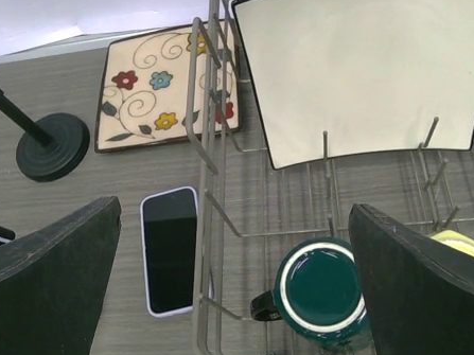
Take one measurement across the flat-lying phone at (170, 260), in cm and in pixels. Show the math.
Physical size ≈ 15.0 cm
Endpoints: (168, 191), (173, 313)
Size in pixels = sqrt((173 - 168)^2 + (313 - 191)^2) = 122 px
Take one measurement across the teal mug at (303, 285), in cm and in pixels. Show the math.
Physical size ≈ 7.4 cm
Endpoints: (295, 246), (315, 342)
Size in pixels = sqrt((315 - 295)^2 + (342 - 246)^2) = 98 px
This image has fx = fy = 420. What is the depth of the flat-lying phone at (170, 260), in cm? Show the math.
Depth = focal length * physical size / size in pixels = 420 * 15.0 / 122 = 51.6 cm
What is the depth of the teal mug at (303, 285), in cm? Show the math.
Depth = focal length * physical size / size in pixels = 420 * 7.4 / 98 = 31.7 cm
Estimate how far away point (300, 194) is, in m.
0.502
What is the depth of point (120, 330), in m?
0.468
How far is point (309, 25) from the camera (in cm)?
33.5
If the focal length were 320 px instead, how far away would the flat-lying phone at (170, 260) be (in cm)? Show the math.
Depth = focal length * physical size / size in pixels = 320 * 15.0 / 122 = 39.3 cm
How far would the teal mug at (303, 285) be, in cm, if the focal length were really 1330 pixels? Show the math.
Depth = focal length * physical size / size in pixels = 1330 * 7.4 / 98 = 100.4 cm
